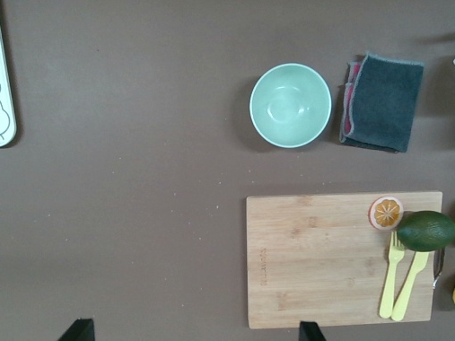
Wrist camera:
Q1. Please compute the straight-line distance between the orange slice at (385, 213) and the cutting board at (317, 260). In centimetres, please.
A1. 13.7 cm

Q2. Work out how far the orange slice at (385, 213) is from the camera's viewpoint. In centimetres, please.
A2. 57.4 cm

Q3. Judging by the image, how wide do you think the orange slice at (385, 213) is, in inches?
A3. 2.2 in

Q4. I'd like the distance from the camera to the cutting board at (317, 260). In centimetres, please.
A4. 59.2 cm

